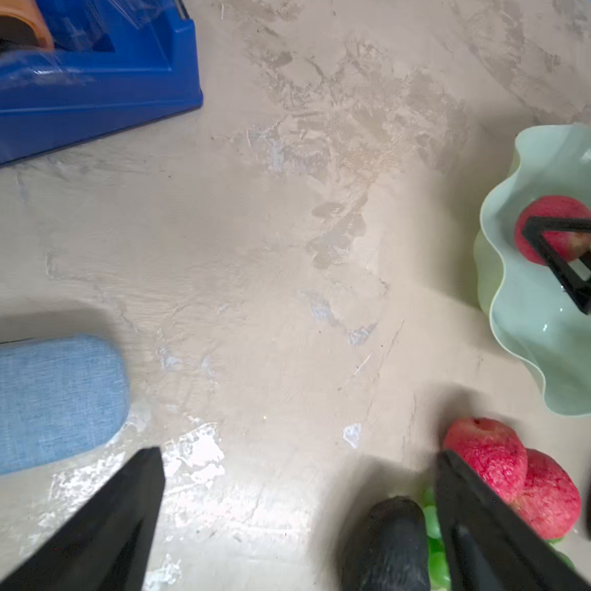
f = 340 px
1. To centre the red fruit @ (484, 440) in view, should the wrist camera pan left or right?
Right.
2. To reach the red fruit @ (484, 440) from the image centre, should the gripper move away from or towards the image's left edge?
Away from.
